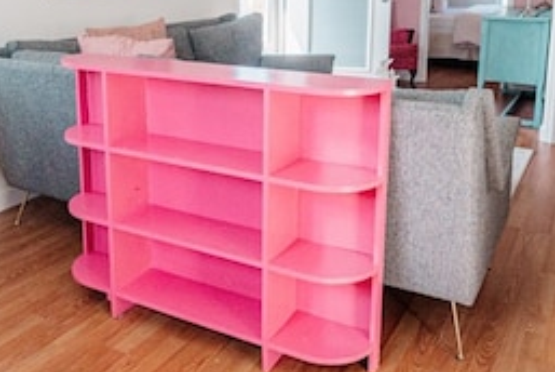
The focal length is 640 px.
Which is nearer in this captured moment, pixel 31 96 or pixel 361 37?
pixel 31 96

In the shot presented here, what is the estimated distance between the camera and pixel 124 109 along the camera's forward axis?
83.4 inches

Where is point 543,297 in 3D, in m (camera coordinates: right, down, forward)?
(0.99, 0.40, 2.60)

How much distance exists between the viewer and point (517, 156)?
418 centimetres

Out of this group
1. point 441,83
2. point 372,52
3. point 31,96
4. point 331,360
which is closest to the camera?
point 331,360

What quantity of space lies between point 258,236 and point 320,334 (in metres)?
0.35

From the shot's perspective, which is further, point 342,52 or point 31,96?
point 342,52

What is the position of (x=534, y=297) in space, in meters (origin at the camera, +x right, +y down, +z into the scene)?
(0.96, 0.40, 2.60)

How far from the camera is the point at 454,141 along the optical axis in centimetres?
187

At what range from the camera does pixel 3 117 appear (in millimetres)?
2790

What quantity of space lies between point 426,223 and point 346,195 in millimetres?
249

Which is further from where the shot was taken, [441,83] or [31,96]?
[441,83]

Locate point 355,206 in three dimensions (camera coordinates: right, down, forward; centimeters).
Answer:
(23, 5, 205)

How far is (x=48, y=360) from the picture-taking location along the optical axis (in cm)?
211

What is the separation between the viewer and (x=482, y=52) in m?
5.47

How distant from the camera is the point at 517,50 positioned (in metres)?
5.35

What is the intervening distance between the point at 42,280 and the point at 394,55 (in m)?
4.46

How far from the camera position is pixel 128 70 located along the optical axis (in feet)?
6.42

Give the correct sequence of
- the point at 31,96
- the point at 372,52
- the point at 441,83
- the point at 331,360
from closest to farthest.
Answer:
the point at 331,360 < the point at 31,96 < the point at 372,52 < the point at 441,83

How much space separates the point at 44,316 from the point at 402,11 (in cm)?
538

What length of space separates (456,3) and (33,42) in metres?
7.00

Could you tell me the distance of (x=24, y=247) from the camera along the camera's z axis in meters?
2.86

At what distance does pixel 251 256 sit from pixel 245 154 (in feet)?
1.02
